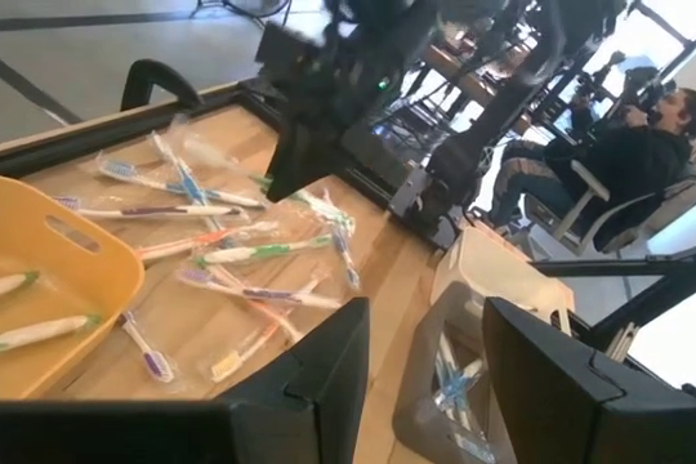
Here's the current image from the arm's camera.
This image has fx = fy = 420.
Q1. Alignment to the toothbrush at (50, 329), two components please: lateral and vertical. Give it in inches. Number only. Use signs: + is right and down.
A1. -10.7, +4.6

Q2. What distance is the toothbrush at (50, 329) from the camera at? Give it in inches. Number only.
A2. 12.3

